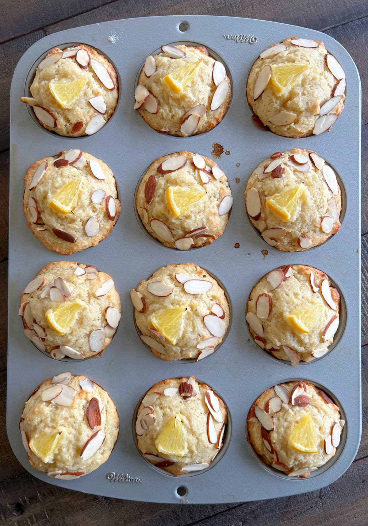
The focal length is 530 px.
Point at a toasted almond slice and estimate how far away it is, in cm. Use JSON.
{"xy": [262, 81], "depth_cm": 41.5}
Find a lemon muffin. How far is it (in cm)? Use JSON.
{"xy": [68, 426], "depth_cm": 39.7}
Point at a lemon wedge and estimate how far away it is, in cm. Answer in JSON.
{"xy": [173, 438], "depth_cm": 39.6}
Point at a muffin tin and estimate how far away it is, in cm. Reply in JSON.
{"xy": [216, 259], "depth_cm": 42.6}
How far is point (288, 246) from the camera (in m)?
0.42
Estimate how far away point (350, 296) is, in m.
0.42
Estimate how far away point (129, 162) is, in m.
0.43
